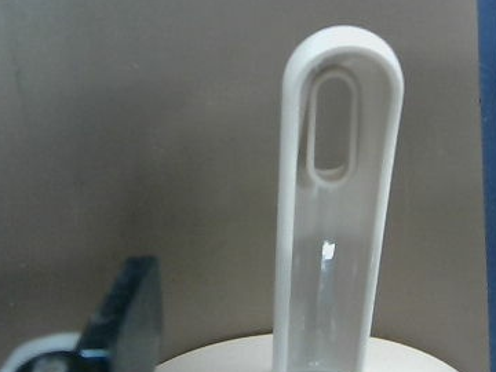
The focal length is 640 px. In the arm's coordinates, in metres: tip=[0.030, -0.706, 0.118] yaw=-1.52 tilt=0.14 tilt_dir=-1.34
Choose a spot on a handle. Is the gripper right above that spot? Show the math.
Handle: pixel (343, 80)
Going straight down, the gripper lands at: (303, 151)
Error right in the picture ≈ 0.017 m
Error up in the picture ≈ 0.028 m
Picture right, in the arm's axes = (cos(yaw), sin(yaw)) = (cos(-1.52), sin(-1.52)) = (0.051, -0.999)
Picture up, in the arm's axes = (-sin(yaw), cos(yaw)) = (0.999, 0.051)
Move = error right × picture right + error up × picture up = 0.017 × (0.051, -0.999) + 0.028 × (0.999, 0.051) = (0.029, -0.016) m
Goal = tip + move = (0.030, -0.706) + (0.029, -0.016) = (0.059, -0.722) m
Length of the move = √(0.029² + (-0.016)²) = 0.033 m
Lined up (within 0.02 m)? 0.033 ≥ 0.02, so no
